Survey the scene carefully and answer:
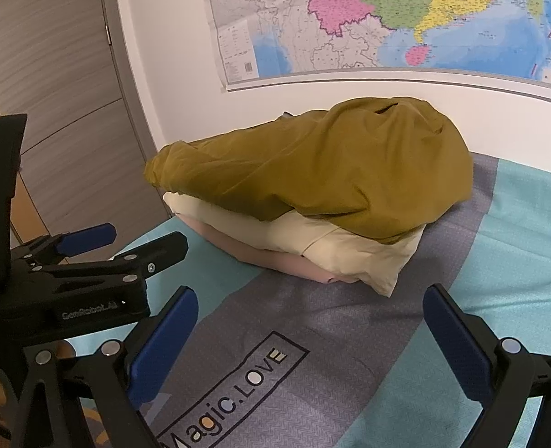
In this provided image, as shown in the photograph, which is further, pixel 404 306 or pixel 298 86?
pixel 298 86

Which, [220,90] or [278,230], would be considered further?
[220,90]

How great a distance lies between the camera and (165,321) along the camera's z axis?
0.086 metres

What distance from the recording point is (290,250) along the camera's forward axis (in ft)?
0.791

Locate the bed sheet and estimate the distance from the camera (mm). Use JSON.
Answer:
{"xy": [536, 280], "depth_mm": 175}

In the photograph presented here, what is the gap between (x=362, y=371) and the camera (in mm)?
174

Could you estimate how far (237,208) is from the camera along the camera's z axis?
255mm

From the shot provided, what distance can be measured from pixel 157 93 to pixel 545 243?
114.7cm

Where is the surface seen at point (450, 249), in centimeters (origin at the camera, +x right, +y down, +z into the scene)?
(17.3, 2.7, 24.1)

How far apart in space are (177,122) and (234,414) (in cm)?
93.3

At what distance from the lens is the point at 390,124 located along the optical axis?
0.234 metres

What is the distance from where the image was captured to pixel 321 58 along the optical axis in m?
0.405

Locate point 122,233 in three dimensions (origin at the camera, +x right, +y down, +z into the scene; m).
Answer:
(-0.733, 0.049, 1.205)

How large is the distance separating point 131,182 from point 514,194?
1344mm

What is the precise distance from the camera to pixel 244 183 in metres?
0.246

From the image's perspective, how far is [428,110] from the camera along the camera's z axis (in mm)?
286

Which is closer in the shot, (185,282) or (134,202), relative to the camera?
(185,282)

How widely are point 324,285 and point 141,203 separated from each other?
121.2 cm

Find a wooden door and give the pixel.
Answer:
(48,75)
